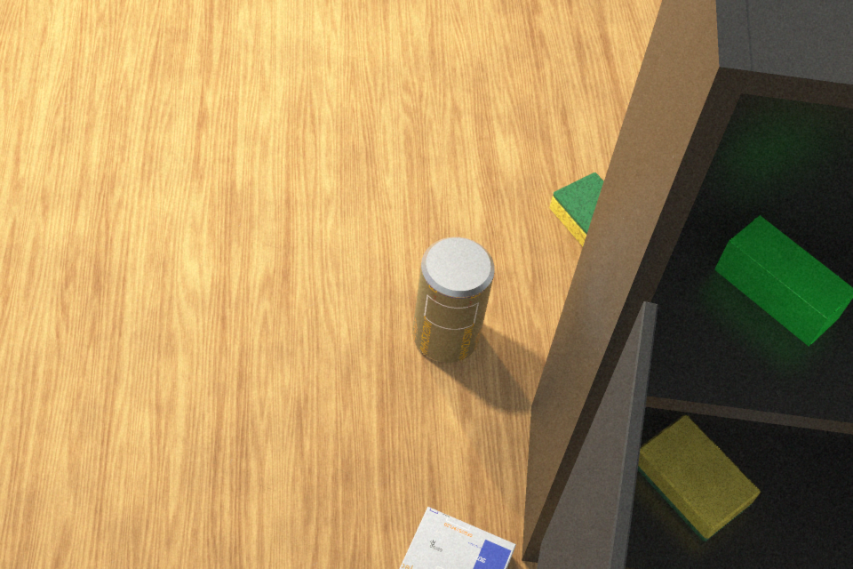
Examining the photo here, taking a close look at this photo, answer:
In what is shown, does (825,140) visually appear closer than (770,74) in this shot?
No

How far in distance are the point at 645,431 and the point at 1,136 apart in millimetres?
734

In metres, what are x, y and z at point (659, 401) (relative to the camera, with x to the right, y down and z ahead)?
(0.153, 0.077, 0.760)

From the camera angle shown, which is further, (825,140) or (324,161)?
(324,161)

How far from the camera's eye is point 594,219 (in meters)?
0.838

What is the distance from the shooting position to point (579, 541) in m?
0.672

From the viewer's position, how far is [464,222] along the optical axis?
3.977 ft

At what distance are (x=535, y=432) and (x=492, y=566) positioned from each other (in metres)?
0.128

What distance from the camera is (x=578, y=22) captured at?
4.583ft

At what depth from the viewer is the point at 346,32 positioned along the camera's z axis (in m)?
1.357

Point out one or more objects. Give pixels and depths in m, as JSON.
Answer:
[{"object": "sponge", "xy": [696, 477], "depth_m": 1.018}]

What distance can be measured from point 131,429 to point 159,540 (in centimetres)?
11.1

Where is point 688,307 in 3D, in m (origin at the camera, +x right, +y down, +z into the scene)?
(0.180, 0.016, 0.798)

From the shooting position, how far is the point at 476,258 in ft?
3.401

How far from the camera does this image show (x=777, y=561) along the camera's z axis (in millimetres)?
1012

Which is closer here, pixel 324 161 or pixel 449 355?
pixel 449 355

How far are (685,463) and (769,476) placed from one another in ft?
0.300

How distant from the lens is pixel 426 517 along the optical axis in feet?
3.263
